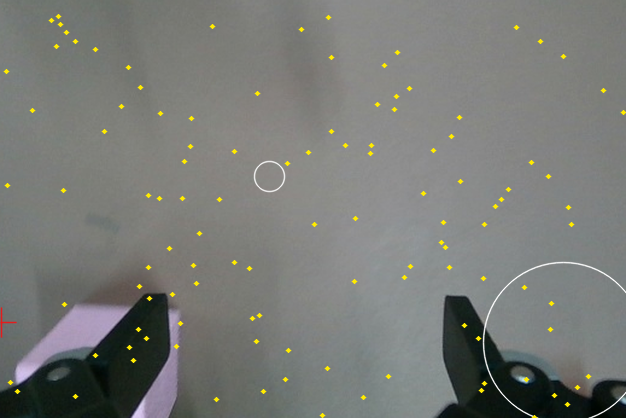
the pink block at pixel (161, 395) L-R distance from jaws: 87 millimeters left.
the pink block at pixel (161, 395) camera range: 257 millimeters.
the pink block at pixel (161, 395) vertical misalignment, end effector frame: 84 millimeters down.
